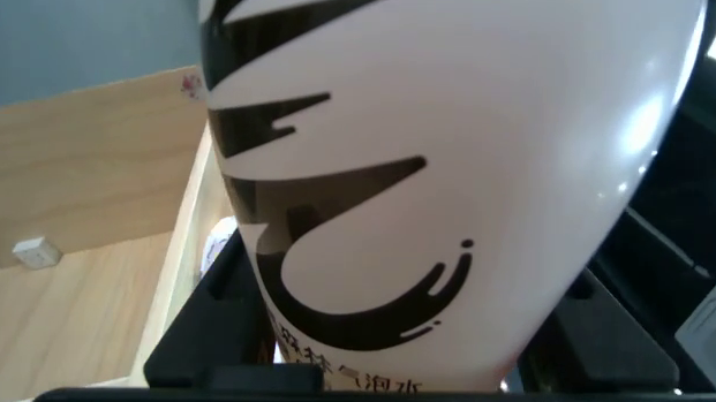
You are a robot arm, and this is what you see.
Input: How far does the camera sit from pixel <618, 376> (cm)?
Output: 6.4 cm
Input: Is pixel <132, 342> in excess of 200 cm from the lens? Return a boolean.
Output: false
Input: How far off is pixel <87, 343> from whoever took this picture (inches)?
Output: 36.0 in
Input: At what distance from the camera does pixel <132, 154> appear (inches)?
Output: 40.0 in
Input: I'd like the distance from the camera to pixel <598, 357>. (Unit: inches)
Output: 2.6 in
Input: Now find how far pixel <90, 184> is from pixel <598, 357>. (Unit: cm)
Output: 126.9 cm
